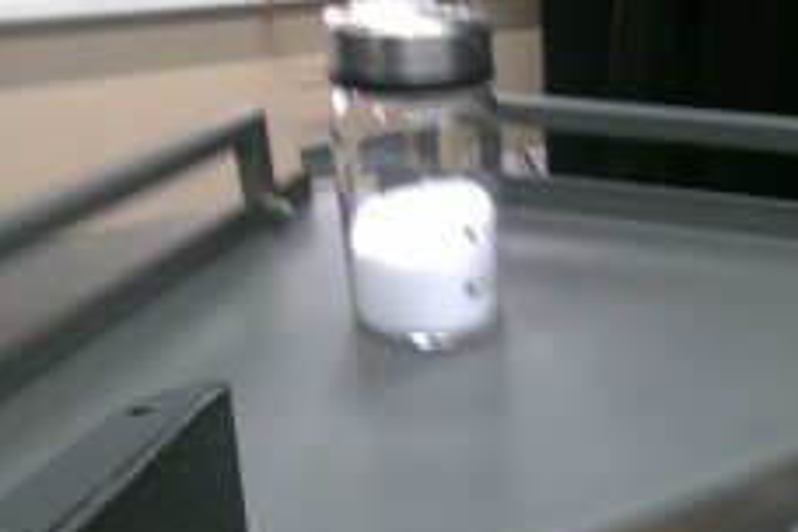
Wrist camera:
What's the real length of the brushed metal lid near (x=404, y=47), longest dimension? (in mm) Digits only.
56

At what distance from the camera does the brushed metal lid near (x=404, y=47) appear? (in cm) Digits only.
25.8

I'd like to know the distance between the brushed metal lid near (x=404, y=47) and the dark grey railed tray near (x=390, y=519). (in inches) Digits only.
6.2

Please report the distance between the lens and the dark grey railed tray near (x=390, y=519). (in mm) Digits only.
229

